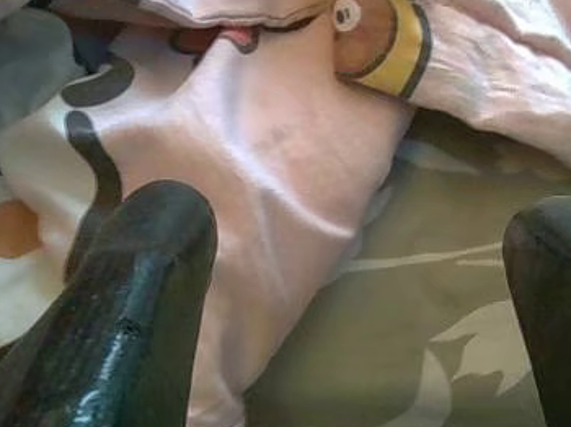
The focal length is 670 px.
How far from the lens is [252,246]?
0.219 m

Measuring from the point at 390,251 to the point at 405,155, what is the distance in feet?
0.144

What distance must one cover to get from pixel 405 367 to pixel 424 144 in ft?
0.302

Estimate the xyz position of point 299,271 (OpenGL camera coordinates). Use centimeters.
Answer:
(0.5, -2.0, -22.7)

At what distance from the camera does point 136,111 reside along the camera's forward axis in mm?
241

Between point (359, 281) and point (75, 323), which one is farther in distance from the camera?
point (359, 281)

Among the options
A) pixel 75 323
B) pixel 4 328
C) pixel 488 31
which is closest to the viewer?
pixel 75 323

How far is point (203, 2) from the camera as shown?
0.871 ft

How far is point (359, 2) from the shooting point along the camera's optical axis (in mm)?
249

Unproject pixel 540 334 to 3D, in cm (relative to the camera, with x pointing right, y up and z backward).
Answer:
(3.6, -1.7, -9.2)

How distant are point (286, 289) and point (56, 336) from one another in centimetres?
16.4

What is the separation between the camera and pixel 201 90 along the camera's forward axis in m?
0.247

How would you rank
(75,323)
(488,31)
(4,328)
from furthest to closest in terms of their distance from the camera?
(488,31) > (4,328) > (75,323)

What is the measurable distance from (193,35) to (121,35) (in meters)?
0.029

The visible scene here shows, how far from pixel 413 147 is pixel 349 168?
4.9 centimetres

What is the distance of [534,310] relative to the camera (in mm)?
93

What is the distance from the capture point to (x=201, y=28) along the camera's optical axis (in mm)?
270

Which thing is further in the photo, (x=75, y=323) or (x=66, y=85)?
(x=66, y=85)

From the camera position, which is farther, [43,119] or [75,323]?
[43,119]

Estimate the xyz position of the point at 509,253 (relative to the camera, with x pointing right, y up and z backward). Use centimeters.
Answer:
(3.5, -0.6, -10.3)

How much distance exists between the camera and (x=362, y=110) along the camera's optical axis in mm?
248

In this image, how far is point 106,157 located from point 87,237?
2.9 centimetres

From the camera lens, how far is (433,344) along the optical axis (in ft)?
0.837
